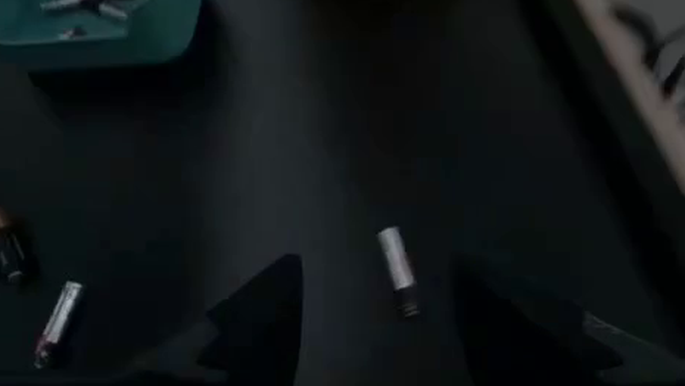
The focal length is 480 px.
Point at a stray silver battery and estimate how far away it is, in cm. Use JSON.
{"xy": [72, 290], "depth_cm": 24.8}
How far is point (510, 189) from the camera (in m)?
0.252
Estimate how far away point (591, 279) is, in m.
0.225
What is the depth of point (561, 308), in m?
0.076
